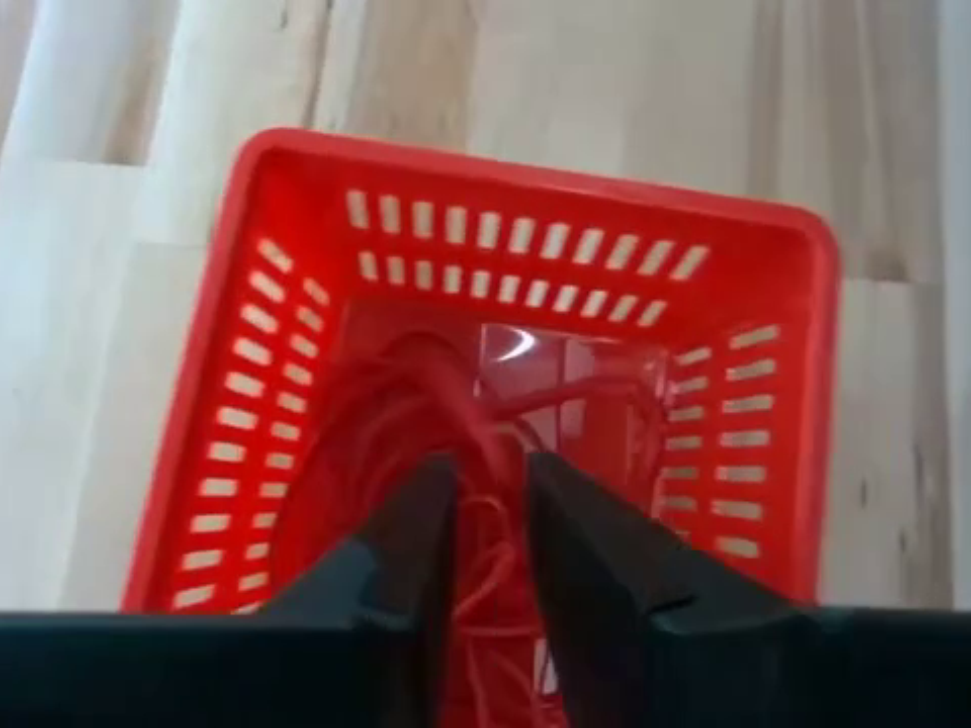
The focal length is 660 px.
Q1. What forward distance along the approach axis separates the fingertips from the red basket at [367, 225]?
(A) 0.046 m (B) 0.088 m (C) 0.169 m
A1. (A) 0.046 m

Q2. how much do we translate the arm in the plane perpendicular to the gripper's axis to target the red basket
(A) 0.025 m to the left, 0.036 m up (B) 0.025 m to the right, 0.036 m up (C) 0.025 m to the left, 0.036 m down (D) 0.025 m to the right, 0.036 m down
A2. (A) 0.025 m to the left, 0.036 m up

